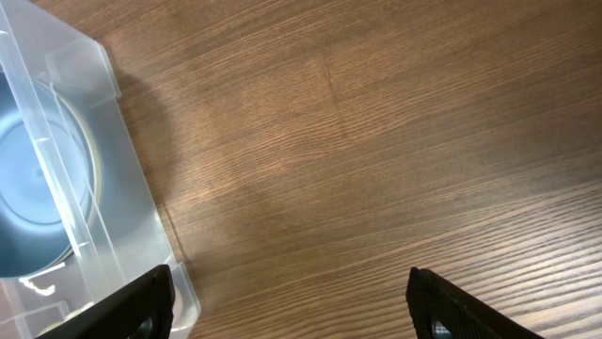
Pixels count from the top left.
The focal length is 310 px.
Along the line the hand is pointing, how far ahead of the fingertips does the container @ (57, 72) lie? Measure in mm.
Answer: 204 millimetres.
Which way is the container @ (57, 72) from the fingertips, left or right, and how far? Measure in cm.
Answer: 21.4 centimetres left.
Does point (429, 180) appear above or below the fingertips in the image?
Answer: Above.
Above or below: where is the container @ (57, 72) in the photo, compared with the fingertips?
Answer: Above.
